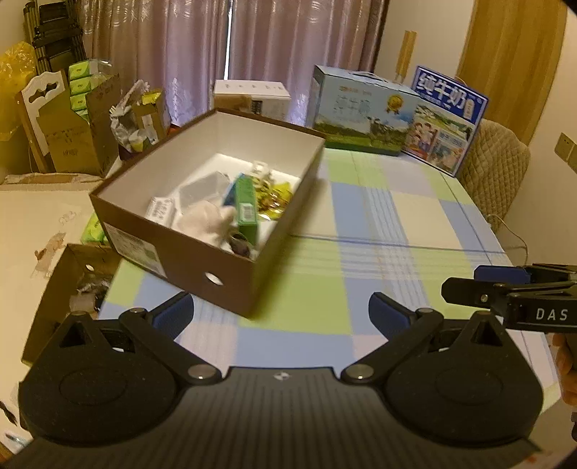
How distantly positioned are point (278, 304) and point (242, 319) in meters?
0.053

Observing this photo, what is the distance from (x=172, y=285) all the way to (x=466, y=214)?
669 mm

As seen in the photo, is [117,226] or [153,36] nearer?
[117,226]

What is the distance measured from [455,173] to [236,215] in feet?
2.218

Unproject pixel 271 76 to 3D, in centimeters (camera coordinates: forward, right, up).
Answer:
(136.6, -6.2, 87.1)

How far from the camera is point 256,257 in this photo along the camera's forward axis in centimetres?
24.8

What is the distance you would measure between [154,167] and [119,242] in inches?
5.60

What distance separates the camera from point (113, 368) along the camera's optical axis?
0.053 meters

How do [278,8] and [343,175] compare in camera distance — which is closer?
[343,175]

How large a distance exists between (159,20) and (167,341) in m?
1.702

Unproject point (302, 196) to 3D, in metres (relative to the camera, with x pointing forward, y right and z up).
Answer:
(0.419, 0.031, 0.051)

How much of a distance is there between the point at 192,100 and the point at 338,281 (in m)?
1.504

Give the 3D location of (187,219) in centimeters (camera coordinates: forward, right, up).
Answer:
(38.0, -13.9, 1.4)

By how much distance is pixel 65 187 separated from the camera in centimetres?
84.2

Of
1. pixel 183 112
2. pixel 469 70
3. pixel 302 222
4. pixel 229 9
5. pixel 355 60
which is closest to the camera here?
pixel 302 222

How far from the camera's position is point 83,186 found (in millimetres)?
855

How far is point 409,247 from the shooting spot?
1.499 feet

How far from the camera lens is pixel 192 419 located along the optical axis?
0.043m

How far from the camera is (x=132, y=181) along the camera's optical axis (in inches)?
14.08

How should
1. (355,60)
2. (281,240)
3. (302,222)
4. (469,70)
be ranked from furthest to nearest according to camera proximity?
(355,60) → (469,70) → (302,222) → (281,240)

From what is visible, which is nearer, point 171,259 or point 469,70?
point 171,259

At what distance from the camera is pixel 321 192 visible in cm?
53.8

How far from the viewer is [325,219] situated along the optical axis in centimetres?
48.1
